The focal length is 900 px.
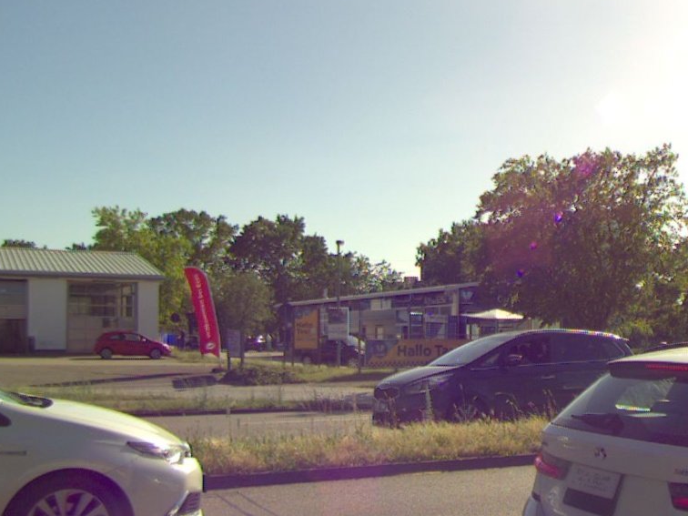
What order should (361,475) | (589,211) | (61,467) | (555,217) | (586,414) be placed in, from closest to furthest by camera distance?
(586,414) → (61,467) → (361,475) → (589,211) → (555,217)

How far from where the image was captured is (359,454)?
9.33 metres

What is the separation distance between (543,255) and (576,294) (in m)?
1.84

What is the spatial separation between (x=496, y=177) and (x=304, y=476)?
2578cm

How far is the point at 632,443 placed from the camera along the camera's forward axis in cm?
347

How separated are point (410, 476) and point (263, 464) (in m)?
1.44

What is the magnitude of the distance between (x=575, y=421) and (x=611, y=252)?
27.6 meters

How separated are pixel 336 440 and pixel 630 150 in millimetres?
26291

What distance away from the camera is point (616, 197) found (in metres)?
32.6

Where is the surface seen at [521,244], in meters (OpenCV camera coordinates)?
(6.21, -0.50, 30.61)

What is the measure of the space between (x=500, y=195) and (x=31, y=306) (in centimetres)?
3337

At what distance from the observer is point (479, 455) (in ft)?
31.8

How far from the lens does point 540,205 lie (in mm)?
31644

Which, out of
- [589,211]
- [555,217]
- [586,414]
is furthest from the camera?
[555,217]

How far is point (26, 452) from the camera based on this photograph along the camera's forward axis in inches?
212

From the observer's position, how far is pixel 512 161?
103 feet

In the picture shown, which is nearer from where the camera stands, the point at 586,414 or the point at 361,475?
the point at 586,414

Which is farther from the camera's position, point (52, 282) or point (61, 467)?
point (52, 282)

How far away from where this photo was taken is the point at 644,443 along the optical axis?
342cm

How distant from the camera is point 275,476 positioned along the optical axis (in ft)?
28.8

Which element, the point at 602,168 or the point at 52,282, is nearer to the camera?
the point at 602,168

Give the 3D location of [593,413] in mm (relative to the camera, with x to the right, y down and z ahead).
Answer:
(1099, 653, 3797)

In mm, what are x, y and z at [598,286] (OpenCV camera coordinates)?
(9024, 920, 30772)
